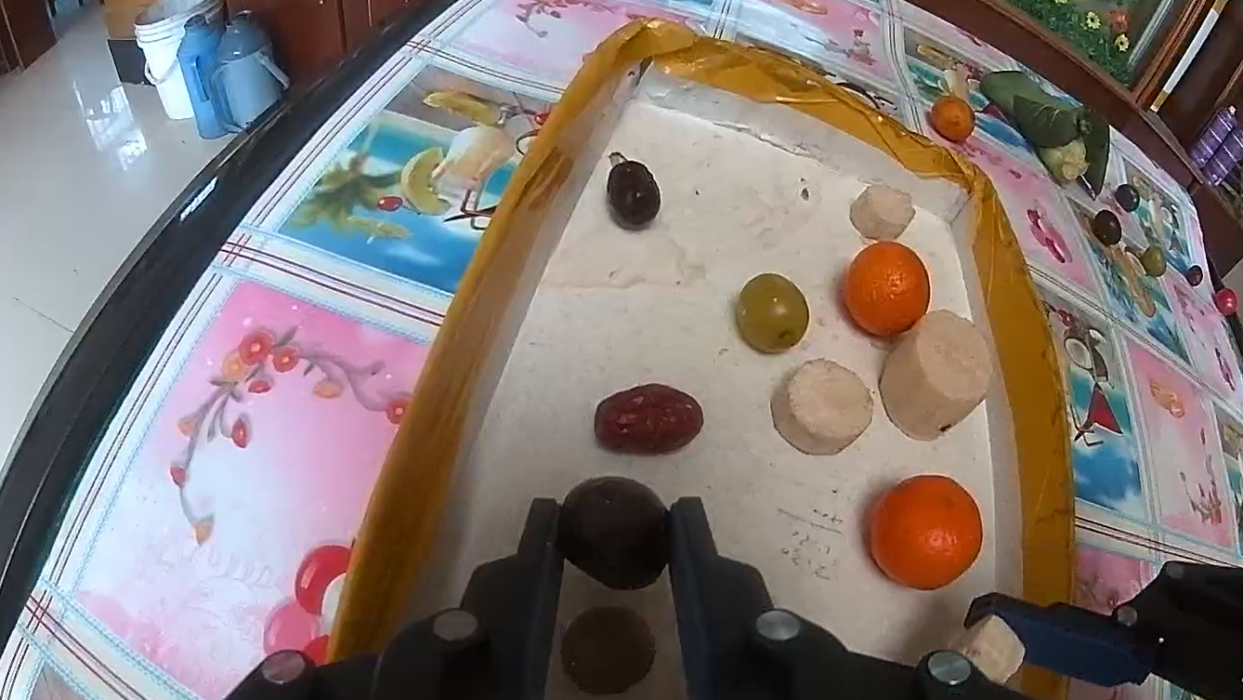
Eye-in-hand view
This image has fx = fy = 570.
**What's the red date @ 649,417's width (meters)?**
0.019 m

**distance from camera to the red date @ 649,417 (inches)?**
5.9 in

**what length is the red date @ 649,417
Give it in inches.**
1.2 in

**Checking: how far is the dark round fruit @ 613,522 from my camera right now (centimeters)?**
10.8 cm

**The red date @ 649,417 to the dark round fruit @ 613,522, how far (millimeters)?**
48 mm

